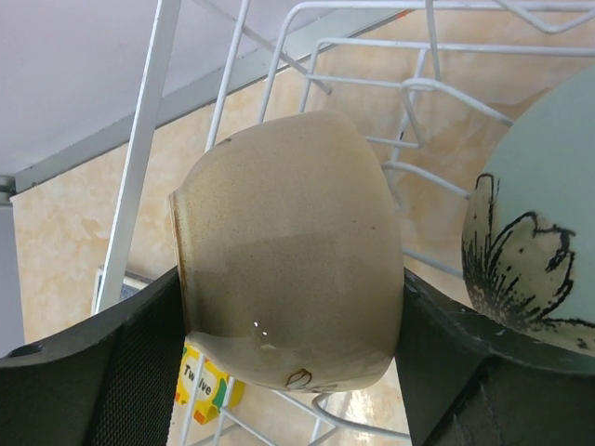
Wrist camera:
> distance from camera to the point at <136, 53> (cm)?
approx. 27 centimeters
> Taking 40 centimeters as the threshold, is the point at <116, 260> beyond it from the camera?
no
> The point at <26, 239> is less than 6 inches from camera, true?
no
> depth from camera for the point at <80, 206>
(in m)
approx. 0.36 meters
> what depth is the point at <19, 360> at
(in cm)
approx. 6 centimeters
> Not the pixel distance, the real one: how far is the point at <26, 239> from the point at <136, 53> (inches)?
approx. 10 inches
